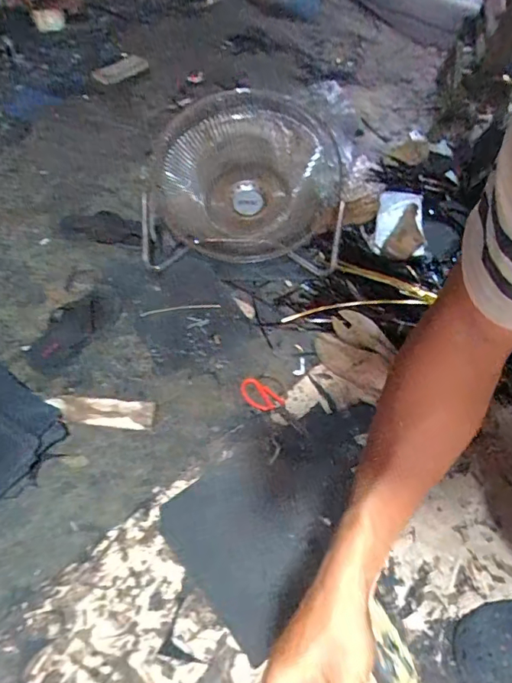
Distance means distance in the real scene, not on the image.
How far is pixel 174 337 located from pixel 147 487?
1.164 ft

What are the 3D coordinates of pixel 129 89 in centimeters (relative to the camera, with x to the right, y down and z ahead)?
(-45.0, -89.5, 178.4)

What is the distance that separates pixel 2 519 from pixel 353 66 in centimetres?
196.8

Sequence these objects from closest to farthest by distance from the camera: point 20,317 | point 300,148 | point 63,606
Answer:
1. point 63,606
2. point 300,148
3. point 20,317

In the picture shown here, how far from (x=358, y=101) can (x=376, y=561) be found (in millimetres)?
1770

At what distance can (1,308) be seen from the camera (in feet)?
3.824

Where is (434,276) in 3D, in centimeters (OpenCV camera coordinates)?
(44.0, -15.9, 123.6)

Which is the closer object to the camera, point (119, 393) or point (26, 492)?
point (26, 492)

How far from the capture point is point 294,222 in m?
1.180

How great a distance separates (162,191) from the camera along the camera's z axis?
46.00 inches

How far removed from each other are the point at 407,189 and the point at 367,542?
4.172 ft

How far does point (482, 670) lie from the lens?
0.765 m

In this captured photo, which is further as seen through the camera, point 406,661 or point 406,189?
point 406,189

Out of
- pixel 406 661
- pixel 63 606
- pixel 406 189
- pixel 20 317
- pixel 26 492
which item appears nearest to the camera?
pixel 406 661

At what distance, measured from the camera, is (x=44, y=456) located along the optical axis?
3.108 feet

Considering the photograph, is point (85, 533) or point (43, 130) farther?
point (43, 130)

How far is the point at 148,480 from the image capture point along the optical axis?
95.0 cm

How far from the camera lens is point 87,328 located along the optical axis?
3.727 feet

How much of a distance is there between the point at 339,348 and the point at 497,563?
1.659 feet

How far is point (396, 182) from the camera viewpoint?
146.7cm

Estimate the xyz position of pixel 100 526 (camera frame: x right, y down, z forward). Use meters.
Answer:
(-0.276, 0.328, 0.889)

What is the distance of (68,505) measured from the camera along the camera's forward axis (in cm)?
91.1

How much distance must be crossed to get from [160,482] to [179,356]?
0.960ft
